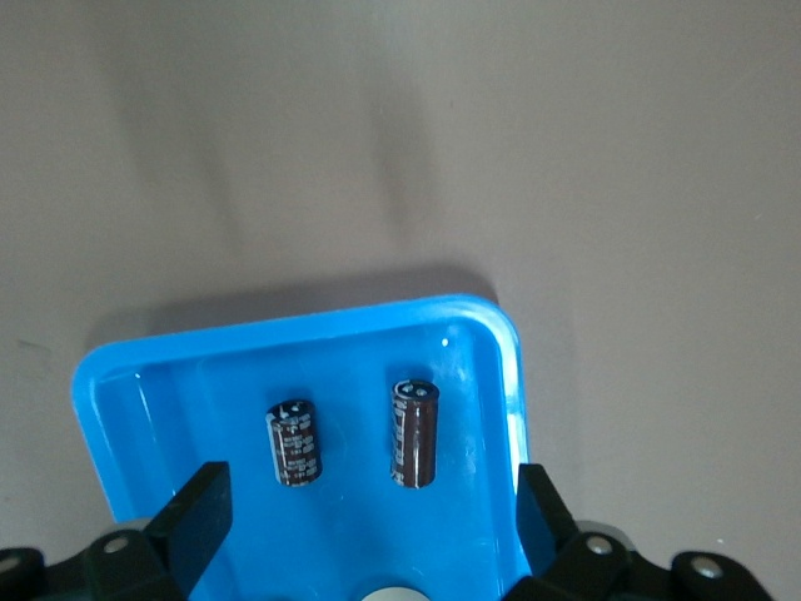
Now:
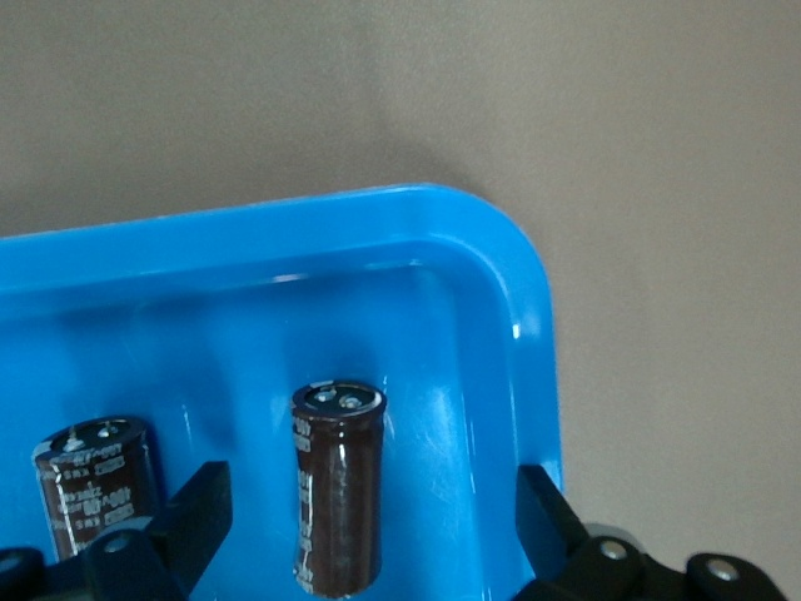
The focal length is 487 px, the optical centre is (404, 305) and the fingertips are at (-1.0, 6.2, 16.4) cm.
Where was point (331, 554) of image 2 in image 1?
[412, 466]
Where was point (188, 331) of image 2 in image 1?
[331, 359]
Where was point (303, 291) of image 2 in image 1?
[392, 337]
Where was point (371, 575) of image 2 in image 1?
[431, 478]
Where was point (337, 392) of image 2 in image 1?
[413, 387]
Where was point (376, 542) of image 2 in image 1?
[433, 461]
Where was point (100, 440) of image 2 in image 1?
[295, 412]
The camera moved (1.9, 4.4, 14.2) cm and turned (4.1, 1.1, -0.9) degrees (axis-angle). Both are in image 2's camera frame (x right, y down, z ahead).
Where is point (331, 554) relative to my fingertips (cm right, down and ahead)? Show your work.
Same point in image 1: (412, 466)
Lens distortion: small
Corrected for the turn = (412, 466) rotated by (-4.1, -1.1, 0.9) degrees = (400, 506)
Shift in x = 400 - 331 = 69 px
Pixels from centre = 400 - 404 = -4 px
Depth = (focal length × move right - pixels from centre × move ahead) / shift = (487 × 1.9 - (-4) × 14.2) / 69 = (925.3 - (-56.8)) / 69 = 982.1 / 69 = 14.2 cm
Right of the camera = (x - centre x) × depth / focal length = (331 - 404) × 14.2 / 487 = -2.1 cm
Down from the camera = (y - centre y) × depth / focal length = (554 - 305) × 14.2 / 487 = 7.3 cm
From the fingertips = (right, down, depth) - fingertips = (-2.1, 7.3, 14.2) - (-1.0, 6.2, 16.4) = (-1.1, 1.1, -2.2) cm
Would closing now pinch that exact spot? yes
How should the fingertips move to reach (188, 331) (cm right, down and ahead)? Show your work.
Same point in image 1: (331, 359)
Lens distortion: small
Corrected for the turn = (331, 359) rotated by (-4.1, -1.1, 0.9) degrees = (319, 394)
Shift in x = 319 - 188 = 131 px
Pixels from centre = 319 - 404 = -85 px
Depth = (focal length × move right - pixels from centre × move ahead) / shift = (487 × 1.9 - (-85) × 14.2) / 131 = (925.3 - (-1207)) / 131 = 2132.3 / 131 = 16.3 cm
Right of the camera = (x - centre x) × depth / focal length = (188 - 404) × 16.3 / 487 = -7.2 cm
Down from the camera = (y - centre y) × depth / focal length = (331 - 305) × 16.3 / 487 = 0.9 cm
From the fingertips = (right, down, depth) - fingertips = (-7.2, 0.9, 16.3) - (-1.0, 6.2, 16.4) = (-6.2, -5.3, -0.1) cm
Would closing now pinch that exact spot? no
